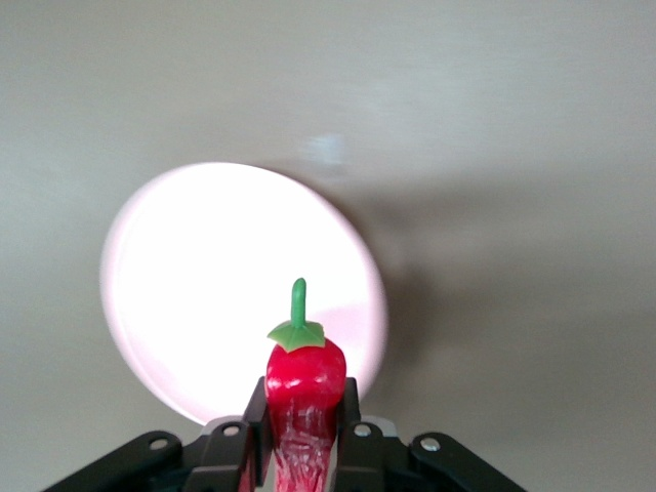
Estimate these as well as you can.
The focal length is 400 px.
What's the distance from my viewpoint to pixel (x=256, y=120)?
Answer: Depth: 25.8 centimeters.
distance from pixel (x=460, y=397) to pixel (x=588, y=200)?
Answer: I'd say 14.9 centimeters.
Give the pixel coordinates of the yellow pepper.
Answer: The camera can't see the yellow pepper from here.
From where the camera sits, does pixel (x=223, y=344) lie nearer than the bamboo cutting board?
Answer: I can't spot any bamboo cutting board.
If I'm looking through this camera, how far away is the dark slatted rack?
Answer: There isn't a dark slatted rack in this view.
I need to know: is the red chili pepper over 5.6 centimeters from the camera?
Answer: yes
